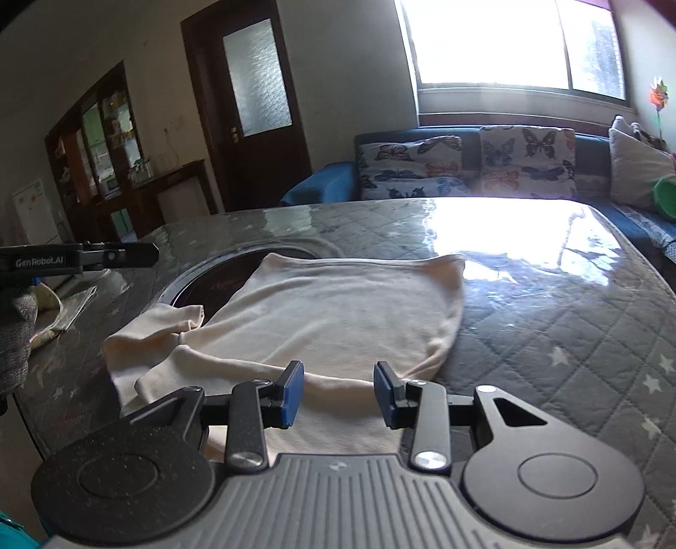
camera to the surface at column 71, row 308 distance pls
19.6 inches
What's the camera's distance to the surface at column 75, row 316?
18.3 inches
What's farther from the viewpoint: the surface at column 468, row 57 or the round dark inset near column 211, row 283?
the surface at column 468, row 57
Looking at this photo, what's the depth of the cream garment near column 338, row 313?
13.0 inches
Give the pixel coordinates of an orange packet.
not in this picture
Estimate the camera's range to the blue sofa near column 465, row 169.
65.3 inches
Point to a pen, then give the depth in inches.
pen not visible
